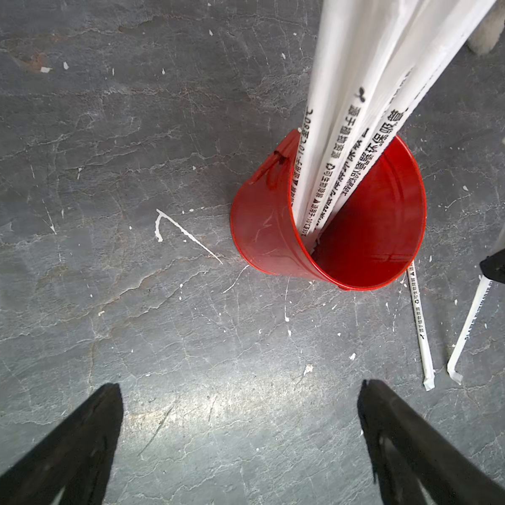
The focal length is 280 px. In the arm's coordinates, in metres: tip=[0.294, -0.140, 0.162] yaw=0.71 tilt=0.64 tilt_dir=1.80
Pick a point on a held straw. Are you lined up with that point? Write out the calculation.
Held straw: at (469, 325)
Where the gripper would land, going straight down: (184, 322)
Error right in the image ≈ 0.334 m
Error up in the image ≈ -0.024 m
Image right, in the arm's axes = (cos(yaw), sin(yaw)) = (cos(0.71), sin(0.71)) = (0.758, 0.652)
Image up, in the arm's axes = (-sin(yaw), cos(yaw)) = (-0.652, 0.758)
Move = error right × image right + error up × image up = 0.334 × (0.758, 0.652) + (-0.024) × (-0.652, 0.758) = (0.269, 0.200) m
New position = tip + move = (0.294, -0.140) + (0.269, 0.200) = (0.563, 0.060) m
Distance to move = √(0.269² + 0.200²) = 0.335 m
Lined up (within 0.02 m)? 0.335 ≥ 0.02, so no
